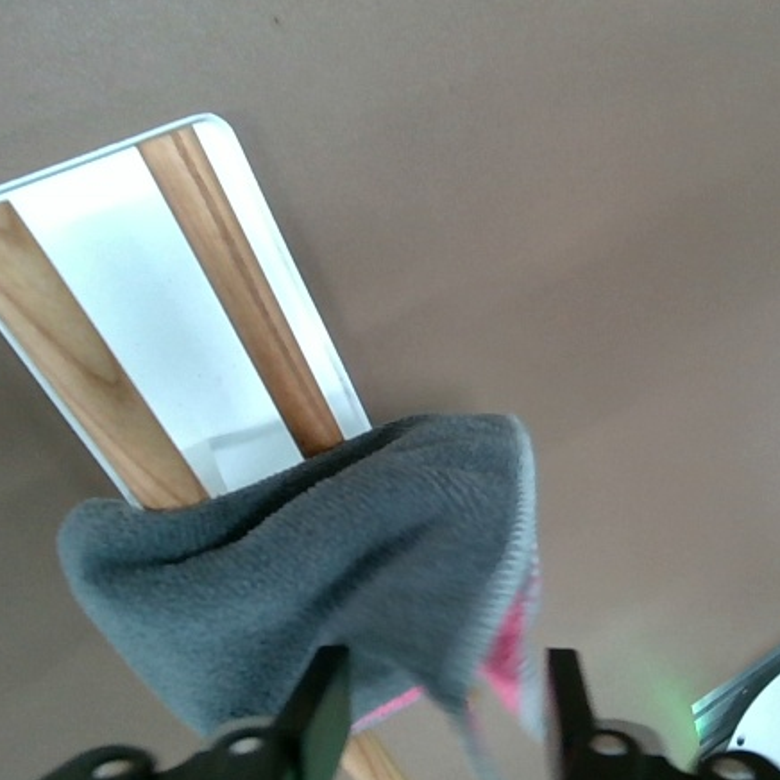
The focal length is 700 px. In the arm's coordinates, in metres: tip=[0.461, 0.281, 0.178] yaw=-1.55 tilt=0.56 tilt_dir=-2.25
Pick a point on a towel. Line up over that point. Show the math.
Towel: at (389, 548)
Spot straight below the gripper: (448, 684)
Gap right in the image ~ -0.002 m
Gap up in the image ~ 0.018 m
Image right, in the arm's axes = (cos(yaw), sin(yaw)) = (cos(-1.55), sin(-1.55)) = (0.021, -1.000)
Image up, in the arm's axes = (-sin(yaw), cos(yaw)) = (1.000, 0.021)
Move = gap right * image right + gap up * image up = -0.002 * (0.021, -1.000) + 0.018 * (1.000, 0.021) = (0.018, 0.002) m
Goal = tip + move = (0.461, 0.281) + (0.018, 0.002) = (0.479, 0.283) m
Length of the move = sqrt(0.018**2 + 0.002**2) = 0.018 m
Lined up to begin with (within 0.02 m)? 0.018 < 0.02, so yes
